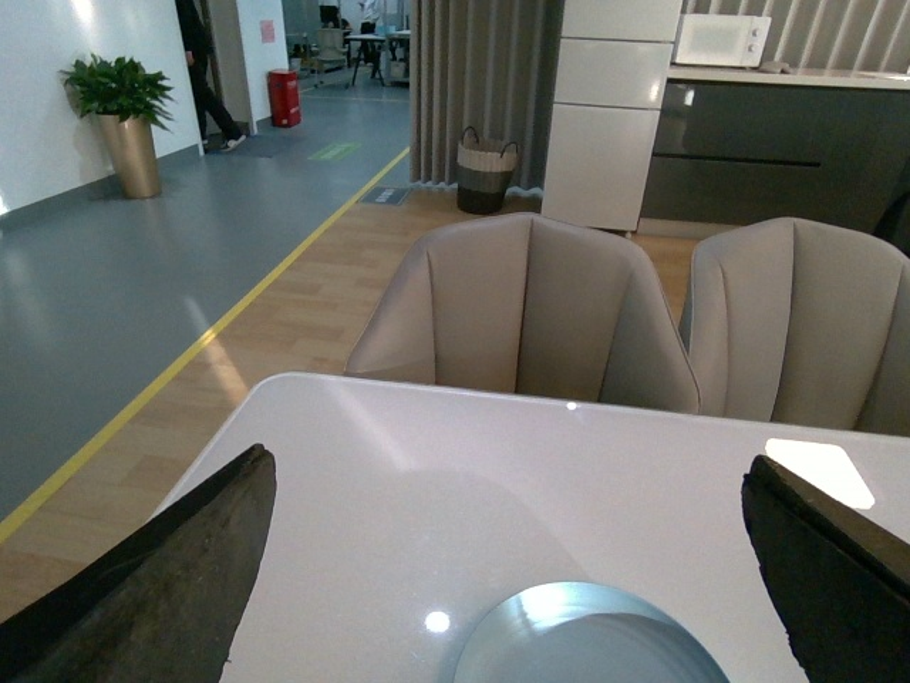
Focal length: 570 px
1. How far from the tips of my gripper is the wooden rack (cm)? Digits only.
not in this picture
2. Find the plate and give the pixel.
[592, 642]
